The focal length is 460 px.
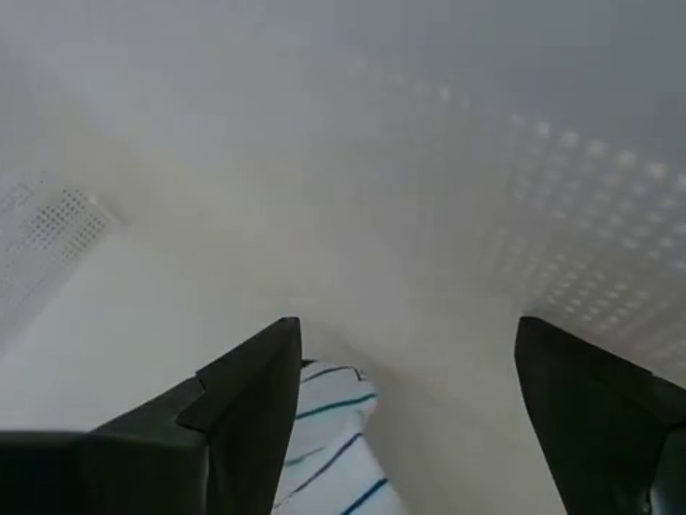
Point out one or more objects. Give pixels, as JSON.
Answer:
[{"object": "striped sock", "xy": [329, 444]}]

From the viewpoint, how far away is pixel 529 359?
9.6 centimetres

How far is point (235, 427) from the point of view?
0.220ft

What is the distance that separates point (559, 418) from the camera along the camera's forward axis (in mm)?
85

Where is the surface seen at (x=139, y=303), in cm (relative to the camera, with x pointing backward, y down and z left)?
(-27.4, 2.7, 11.8)

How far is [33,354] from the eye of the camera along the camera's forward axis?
0.888 feet

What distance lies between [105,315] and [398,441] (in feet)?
0.595

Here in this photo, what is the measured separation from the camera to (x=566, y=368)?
0.082m

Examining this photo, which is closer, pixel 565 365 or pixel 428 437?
pixel 565 365

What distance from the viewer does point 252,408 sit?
7.4 centimetres

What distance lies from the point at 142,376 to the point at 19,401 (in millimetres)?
73

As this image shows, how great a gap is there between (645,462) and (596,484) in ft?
0.048

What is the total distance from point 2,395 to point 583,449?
0.302 m

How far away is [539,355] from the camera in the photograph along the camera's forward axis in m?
0.091

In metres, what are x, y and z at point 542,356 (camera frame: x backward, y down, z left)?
(-0.090, 0.020, -0.040)

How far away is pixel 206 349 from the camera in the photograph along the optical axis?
0.255 m

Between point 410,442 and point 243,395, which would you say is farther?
point 410,442
